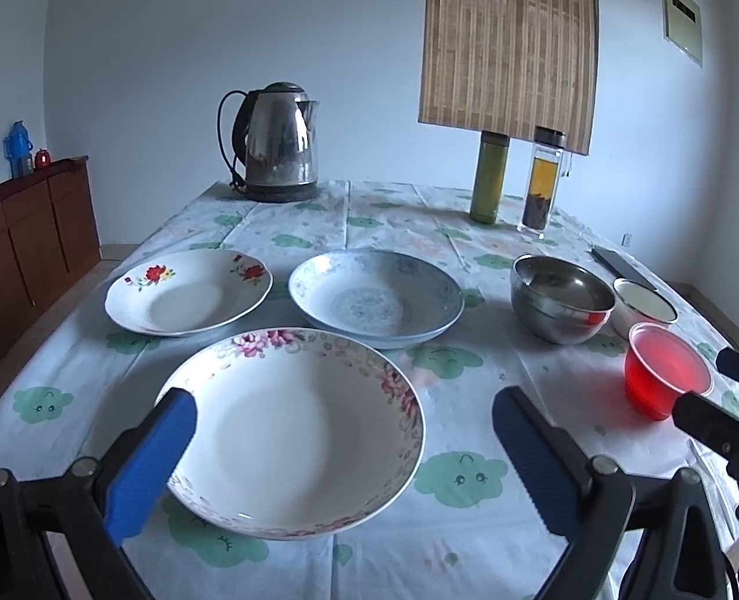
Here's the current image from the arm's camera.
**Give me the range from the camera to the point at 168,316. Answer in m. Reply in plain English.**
It's about 0.32 m away.

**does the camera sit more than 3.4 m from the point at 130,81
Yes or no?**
No

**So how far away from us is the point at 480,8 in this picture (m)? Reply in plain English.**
The depth is 1.47 m.

